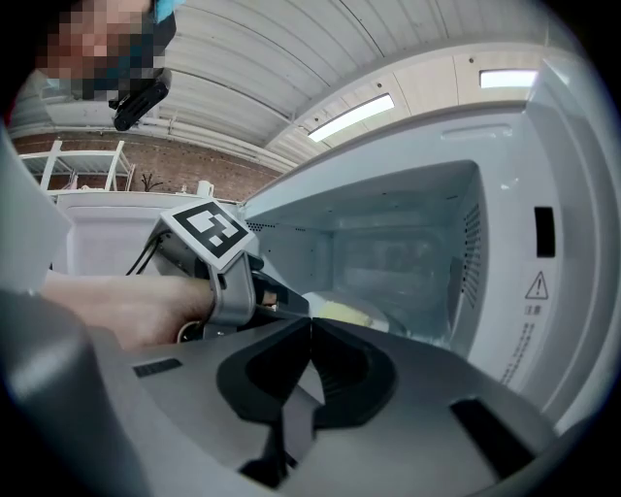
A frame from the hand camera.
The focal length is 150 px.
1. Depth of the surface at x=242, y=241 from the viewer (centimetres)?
13cm
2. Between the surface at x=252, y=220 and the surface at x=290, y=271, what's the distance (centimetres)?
15cm
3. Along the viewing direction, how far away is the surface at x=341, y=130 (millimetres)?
1815mm
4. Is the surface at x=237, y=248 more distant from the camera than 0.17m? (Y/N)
N
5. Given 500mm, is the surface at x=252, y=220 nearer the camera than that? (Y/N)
Y
